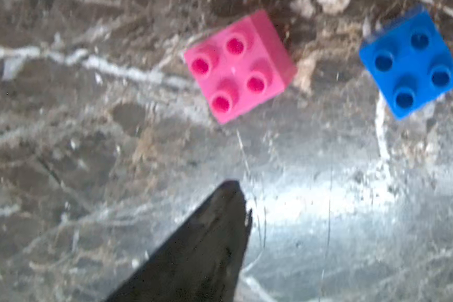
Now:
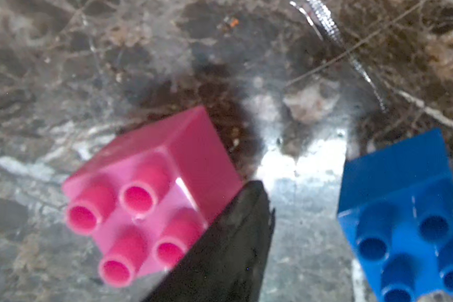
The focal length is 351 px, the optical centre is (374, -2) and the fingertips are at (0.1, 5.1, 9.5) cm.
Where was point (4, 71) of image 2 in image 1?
[134, 4]
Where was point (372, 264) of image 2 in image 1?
[384, 73]
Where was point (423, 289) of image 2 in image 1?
[421, 95]
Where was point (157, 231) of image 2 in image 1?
[247, 70]
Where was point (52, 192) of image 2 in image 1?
[162, 92]
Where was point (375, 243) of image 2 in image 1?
[385, 59]
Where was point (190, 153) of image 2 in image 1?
[262, 27]
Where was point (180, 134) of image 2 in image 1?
[255, 15]
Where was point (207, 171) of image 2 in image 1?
[273, 43]
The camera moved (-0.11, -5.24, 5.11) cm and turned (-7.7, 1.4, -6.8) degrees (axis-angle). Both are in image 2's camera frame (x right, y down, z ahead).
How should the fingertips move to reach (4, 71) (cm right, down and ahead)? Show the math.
In image 1: (134, 4)
Lens distortion: small
Corrected for the turn = (134, 4) rotated by (7.7, -1.4, 6.8) degrees = (122, -74)
Shift in y = -74 - 71 = -145 px
Pixels from centre = -74 - (-2) = -72 px
Depth = (focal length · move down - pixels from centre · move ahead) / shift = (351 · (-5.24) - (-72) · 5.11) / (-145) = (-1839.24 - (-367.92)) / (-145) = -1471.32 / (-145) = 10.1 cm
Right of the camera = (x - centre x) · depth / focal length = (4 - 374) · 10.1 / 351 = -10.6 cm
Down from the camera = (y - centre y) · depth / focal length = (71 - (-2)) · 10.1 / 351 = 2.1 cm
Offset = (right, down, depth) - fingertips = (-10.6, 2.1, 10.1) - (0.1, 5.1, 9.5) = (-10.7, -3.0, 0.6) cm
Would the fingertips close on that exact spot? no
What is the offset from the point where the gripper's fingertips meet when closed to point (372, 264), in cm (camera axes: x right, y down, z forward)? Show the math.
In image 1: (384, 73)
Lens distortion: small
Corrected for the turn = (384, 73) rotated by (7.7, -1.4, 6.8) degrees = (369, 25)
Shift in y = 25 - 264 = -239 px
Pixels from centre = 25 - (-2) = 27 px
Depth = (focal length · move down - pixels from centre · move ahead) / shift = (351 · (-5.24) - 27 · 5.11) / (-239) = (-1839.24 - 137.97) / (-239) = -1977.21 / (-239) = 8.3 cm
Right of the camera ≈ 0.0 cm
Down from the camera ≈ 5.9 cm
Offset = (right, down, depth) - fingertips = (0.0, 5.9, 8.3) - (0.1, 5.1, 9.5) = (-0.1, 0.8, -1.2) cm
Would the fingertips close on that exact spot? yes
